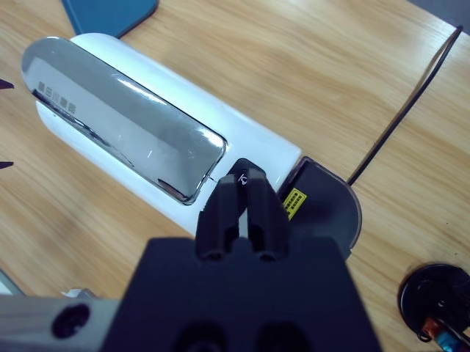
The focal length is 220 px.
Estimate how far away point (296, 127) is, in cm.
34.1
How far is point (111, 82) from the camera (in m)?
0.145
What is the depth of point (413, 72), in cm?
31.4
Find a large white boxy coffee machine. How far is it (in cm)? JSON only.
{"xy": [154, 131], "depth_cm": 13.7}
